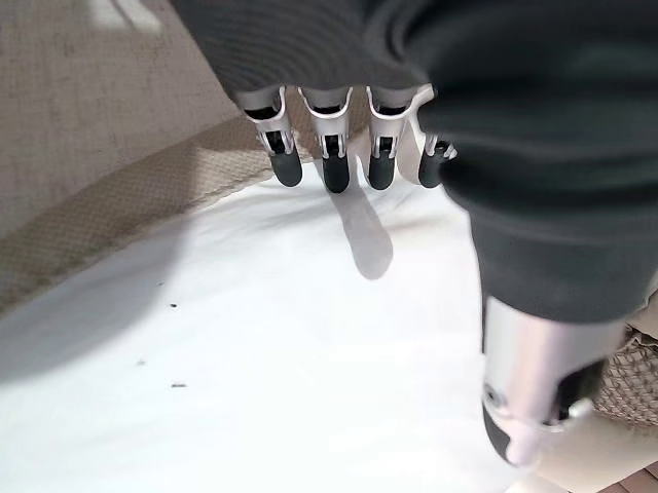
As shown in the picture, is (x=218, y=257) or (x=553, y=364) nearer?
(x=553, y=364)

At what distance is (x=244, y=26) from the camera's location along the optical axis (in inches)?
2.85

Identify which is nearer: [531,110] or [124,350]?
[531,110]

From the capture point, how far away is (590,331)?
76 millimetres

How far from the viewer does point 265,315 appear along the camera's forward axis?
210mm

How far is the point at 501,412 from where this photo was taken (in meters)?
0.103

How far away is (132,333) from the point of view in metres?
0.192

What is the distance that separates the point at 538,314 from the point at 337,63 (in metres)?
0.079

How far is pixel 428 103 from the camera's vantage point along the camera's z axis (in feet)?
0.230

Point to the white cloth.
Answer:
(258, 339)

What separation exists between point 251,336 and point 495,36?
0.639ft

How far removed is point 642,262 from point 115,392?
240mm

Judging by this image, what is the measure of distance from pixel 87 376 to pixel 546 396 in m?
0.224

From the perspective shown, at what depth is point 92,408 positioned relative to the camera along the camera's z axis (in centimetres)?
18.4

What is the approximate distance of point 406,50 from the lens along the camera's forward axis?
2.59 inches

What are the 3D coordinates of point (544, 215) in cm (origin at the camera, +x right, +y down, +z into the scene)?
(4.0, -1.0, 6.2)

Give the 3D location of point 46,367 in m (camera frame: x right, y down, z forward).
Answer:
(-0.162, 0.057, 0.178)

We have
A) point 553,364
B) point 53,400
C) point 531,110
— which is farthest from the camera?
point 53,400
